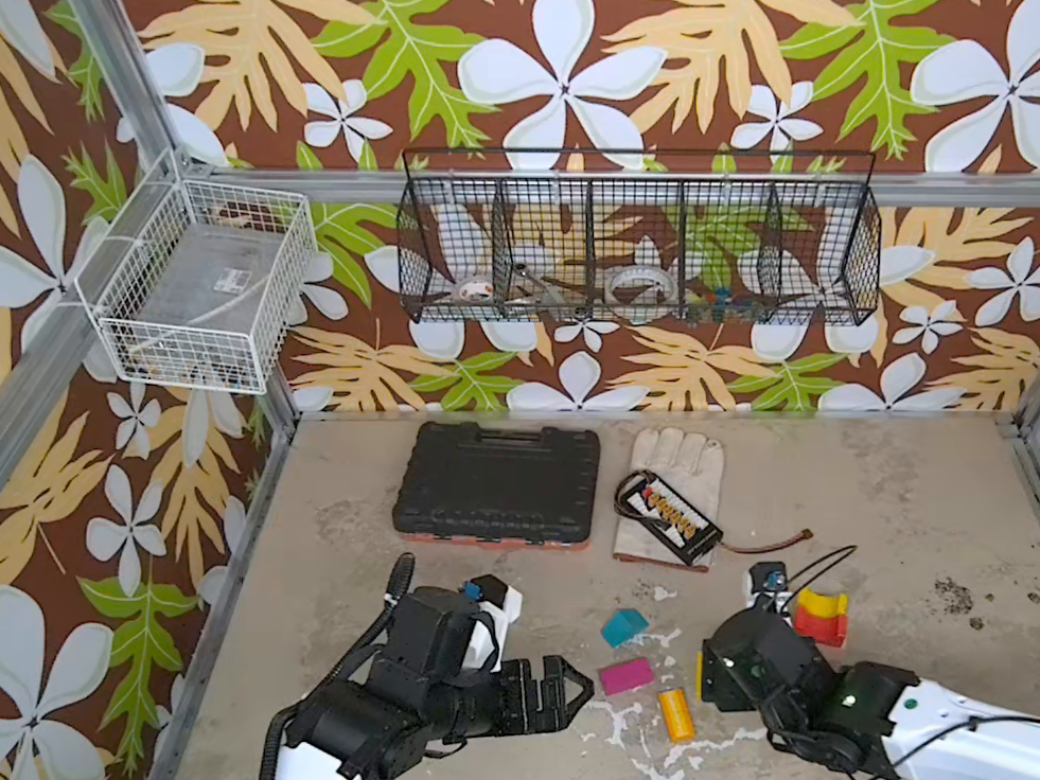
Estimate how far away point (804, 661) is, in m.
0.64
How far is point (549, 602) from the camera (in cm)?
102.7
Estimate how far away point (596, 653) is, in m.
0.98
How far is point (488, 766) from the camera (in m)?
0.89
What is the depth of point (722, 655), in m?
0.65
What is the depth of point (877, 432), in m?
1.22
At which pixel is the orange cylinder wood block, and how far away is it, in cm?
(681, 723), 90.2 cm
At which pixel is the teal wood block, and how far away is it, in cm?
(618, 630), 97.7 cm
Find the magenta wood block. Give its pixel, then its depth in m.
(618, 678), 0.958 m
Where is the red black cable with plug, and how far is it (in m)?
(807, 533), 1.083 m
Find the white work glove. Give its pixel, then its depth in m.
(690, 464), 1.151 m
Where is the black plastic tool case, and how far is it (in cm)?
(459, 482), 109.4 cm
